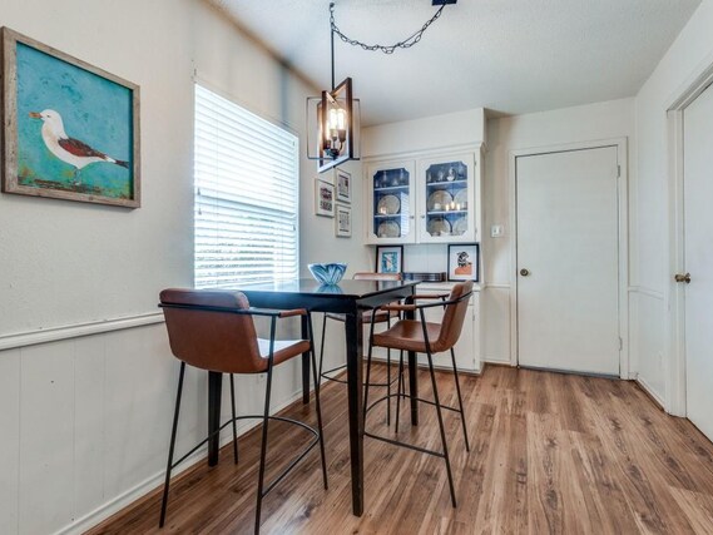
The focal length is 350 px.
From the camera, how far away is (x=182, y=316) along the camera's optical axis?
1373 millimetres

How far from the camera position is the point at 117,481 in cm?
152

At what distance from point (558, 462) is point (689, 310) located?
1.37 meters

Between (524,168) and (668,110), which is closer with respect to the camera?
(668,110)

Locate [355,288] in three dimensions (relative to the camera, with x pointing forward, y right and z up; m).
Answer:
(1.77, 0.00, -0.11)

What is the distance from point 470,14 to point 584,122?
72.7 inches

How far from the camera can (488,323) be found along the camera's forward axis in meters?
3.52

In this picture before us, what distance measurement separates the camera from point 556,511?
4.71 feet

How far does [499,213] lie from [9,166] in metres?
3.43

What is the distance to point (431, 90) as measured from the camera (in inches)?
115

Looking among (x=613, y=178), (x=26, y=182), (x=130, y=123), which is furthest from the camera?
(x=613, y=178)

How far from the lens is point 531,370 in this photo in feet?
10.9

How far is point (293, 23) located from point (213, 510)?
8.39 ft

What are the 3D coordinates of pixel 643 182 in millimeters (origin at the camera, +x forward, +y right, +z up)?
(2785, 2341, 695)

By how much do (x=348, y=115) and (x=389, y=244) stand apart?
6.84ft

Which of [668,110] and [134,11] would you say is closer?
[134,11]

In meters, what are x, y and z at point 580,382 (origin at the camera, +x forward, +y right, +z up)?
(2.97, 1.94, -0.99)

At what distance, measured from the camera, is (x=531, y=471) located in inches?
67.4

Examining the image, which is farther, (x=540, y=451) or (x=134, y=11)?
(x=540, y=451)

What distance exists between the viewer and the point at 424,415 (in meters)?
2.37

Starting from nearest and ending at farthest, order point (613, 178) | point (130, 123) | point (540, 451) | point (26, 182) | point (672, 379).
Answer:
point (26, 182)
point (130, 123)
point (540, 451)
point (672, 379)
point (613, 178)

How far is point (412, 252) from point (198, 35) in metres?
2.57

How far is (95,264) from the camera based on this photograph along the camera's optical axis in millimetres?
1450
